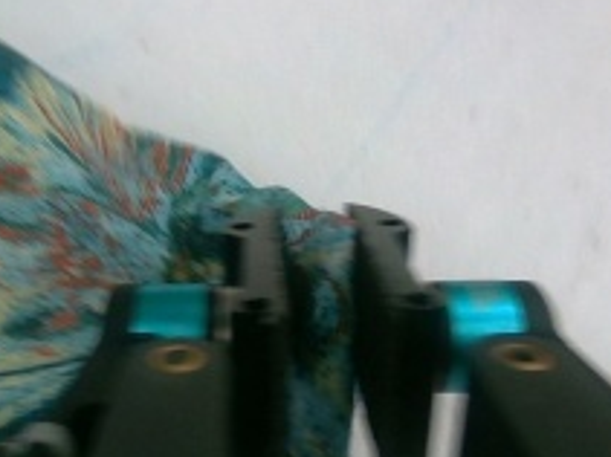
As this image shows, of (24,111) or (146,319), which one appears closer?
(146,319)

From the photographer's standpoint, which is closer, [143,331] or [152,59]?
[143,331]

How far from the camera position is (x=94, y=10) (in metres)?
0.160

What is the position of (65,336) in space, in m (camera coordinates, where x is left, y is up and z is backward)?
(0.041, -0.018, -0.103)

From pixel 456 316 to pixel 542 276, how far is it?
80 mm

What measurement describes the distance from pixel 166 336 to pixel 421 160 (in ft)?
0.324

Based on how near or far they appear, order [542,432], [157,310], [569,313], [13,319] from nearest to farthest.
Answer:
[542,432], [157,310], [13,319], [569,313]

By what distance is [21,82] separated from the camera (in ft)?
0.387

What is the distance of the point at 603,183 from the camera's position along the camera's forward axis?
0.167 m

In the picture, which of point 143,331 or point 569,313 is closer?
point 143,331

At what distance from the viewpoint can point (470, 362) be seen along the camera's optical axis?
0.073m

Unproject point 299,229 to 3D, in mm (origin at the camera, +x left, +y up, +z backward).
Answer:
(1, 0, -104)

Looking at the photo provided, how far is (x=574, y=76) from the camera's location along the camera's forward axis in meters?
0.179

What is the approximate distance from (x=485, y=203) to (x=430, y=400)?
8.6 cm

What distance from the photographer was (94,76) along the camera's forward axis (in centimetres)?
15.3

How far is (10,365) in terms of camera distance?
0.324 feet

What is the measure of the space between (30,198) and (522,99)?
12.7 centimetres

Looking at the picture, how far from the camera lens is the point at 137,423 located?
58 mm

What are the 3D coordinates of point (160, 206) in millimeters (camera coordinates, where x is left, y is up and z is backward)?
(27, 4, -116)

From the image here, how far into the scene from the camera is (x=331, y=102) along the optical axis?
162mm

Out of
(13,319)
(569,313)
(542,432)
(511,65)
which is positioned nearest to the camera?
(542,432)

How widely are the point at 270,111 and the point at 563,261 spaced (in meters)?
0.079
